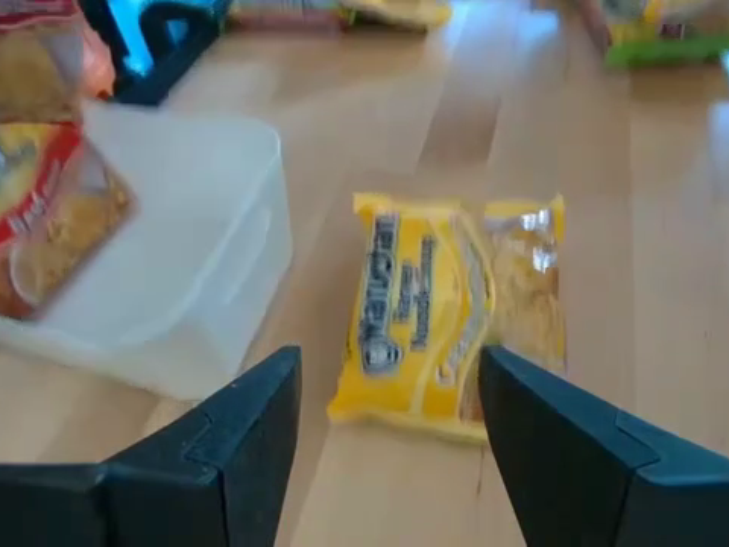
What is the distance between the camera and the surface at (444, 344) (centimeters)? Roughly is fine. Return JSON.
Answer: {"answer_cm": 24}
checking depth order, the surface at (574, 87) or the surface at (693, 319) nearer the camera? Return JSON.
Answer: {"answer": "surface at (693, 319)"}
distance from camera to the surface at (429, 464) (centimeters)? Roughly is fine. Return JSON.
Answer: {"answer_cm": 24}
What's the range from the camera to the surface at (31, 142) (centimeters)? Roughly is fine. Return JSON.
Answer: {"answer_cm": 28}
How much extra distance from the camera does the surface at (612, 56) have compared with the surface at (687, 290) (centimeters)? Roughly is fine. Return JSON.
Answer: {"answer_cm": 12}
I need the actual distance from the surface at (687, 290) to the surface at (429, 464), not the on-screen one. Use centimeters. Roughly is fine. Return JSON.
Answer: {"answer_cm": 18}
